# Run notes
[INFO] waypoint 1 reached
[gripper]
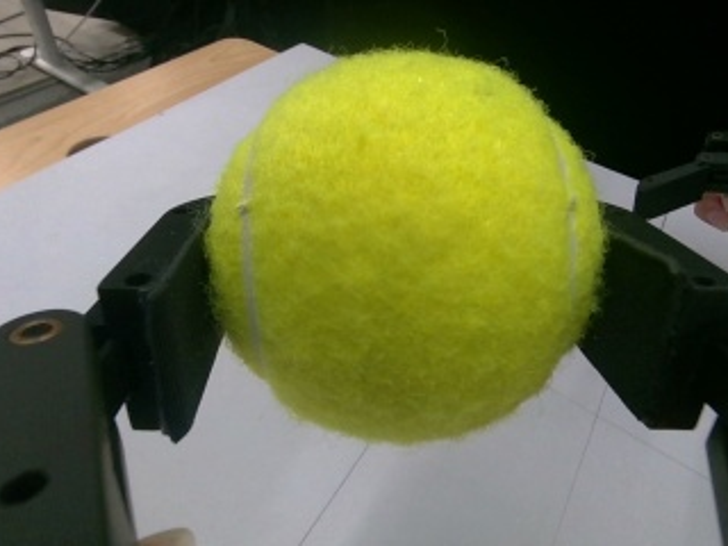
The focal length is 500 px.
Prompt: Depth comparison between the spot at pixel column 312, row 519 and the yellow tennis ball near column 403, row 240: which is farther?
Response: The spot at pixel column 312, row 519

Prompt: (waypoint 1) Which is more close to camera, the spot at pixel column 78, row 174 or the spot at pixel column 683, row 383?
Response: The spot at pixel column 683, row 383

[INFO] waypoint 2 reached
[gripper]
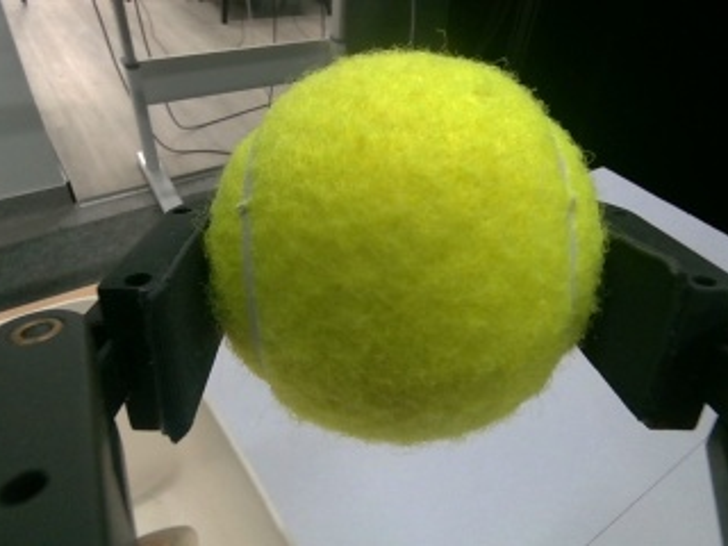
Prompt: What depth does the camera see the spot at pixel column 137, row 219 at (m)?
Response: 1.618 m

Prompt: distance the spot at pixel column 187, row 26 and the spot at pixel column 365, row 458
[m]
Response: 3.662 m

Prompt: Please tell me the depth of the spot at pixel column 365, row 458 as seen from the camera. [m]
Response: 0.327 m

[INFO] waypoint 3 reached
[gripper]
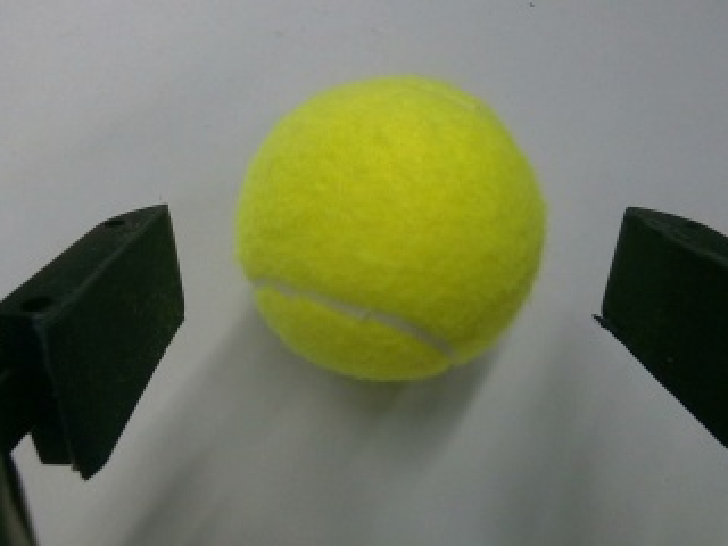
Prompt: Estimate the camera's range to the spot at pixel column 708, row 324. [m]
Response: 0.065 m

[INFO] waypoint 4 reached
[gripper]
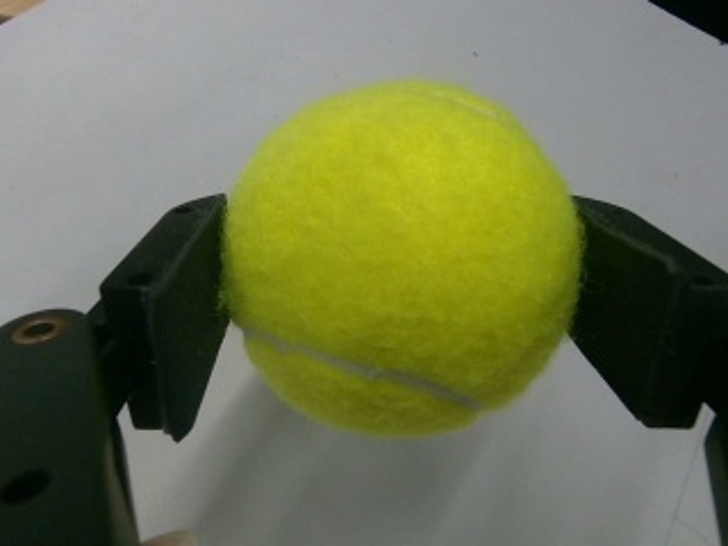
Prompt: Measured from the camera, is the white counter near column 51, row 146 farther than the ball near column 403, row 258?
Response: Yep

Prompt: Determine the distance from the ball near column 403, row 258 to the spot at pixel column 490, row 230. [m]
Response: 0.015 m

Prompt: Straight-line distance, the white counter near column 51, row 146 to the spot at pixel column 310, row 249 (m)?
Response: 0.141 m

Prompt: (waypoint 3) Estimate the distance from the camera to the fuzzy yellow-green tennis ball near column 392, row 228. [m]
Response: 0.080 m

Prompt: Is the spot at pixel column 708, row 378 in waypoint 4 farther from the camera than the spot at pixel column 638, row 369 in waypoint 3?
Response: Nope

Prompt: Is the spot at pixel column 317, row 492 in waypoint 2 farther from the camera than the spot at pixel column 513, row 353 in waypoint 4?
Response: Yep

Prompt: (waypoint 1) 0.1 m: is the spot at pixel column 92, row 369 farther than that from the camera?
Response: Nope

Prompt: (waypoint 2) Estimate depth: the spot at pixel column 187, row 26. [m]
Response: 3.296 m

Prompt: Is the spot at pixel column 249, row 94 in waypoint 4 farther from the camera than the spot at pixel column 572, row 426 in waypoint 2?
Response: Nope

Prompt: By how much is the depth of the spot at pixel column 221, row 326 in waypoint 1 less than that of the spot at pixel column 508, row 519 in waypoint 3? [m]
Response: 0.024 m

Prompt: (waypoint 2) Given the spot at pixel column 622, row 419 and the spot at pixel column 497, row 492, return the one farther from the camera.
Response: The spot at pixel column 622, row 419

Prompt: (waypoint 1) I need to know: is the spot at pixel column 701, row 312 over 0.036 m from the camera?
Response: Yep

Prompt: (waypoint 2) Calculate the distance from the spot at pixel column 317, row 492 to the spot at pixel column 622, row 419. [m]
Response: 0.233 m

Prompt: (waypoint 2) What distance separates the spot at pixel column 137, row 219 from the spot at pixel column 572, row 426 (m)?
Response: 1.573 m

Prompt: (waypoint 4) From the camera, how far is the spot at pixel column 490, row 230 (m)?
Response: 0.083 m

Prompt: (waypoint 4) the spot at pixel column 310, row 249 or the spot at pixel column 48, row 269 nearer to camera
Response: The spot at pixel column 310, row 249

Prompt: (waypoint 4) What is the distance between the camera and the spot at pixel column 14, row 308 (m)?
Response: 0.148 m

